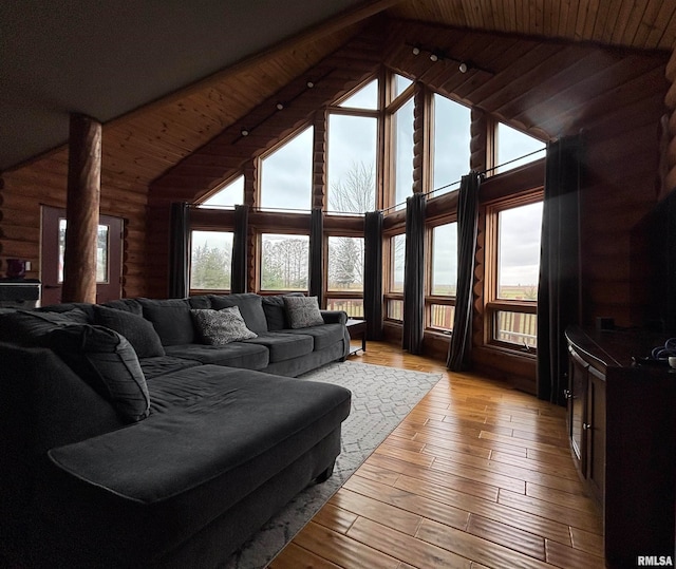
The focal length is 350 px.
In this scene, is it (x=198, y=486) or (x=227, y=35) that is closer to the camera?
(x=198, y=486)

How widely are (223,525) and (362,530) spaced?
615 mm

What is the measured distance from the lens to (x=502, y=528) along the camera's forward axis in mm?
1454

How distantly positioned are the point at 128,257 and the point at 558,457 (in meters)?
6.20

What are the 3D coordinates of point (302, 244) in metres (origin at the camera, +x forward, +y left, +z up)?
(6.21, 0.64, 0.72)

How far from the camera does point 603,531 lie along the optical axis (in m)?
1.36

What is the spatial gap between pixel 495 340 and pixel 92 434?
3.91 metres

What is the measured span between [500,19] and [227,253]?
16.3ft

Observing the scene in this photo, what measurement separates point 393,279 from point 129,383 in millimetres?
5039

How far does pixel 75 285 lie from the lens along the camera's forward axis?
2936 millimetres

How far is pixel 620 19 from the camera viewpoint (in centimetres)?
251

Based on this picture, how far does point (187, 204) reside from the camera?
19.4 feet

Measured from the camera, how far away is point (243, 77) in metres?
5.24

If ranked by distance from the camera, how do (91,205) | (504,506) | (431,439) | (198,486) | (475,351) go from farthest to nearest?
(475,351)
(91,205)
(431,439)
(504,506)
(198,486)

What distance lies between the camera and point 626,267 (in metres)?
2.72

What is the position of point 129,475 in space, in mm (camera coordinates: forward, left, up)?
(945, 571, -523)

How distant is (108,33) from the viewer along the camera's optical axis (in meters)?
2.09

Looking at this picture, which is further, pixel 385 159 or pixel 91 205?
pixel 385 159

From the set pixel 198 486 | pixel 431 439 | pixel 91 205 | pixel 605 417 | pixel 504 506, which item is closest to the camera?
pixel 198 486

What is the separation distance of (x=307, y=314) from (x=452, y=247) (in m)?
2.23

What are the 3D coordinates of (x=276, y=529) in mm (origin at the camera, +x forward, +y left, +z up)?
(1412, 253, -1002)

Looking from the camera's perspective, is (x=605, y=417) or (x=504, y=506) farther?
(x=504, y=506)

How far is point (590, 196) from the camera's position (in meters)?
2.94
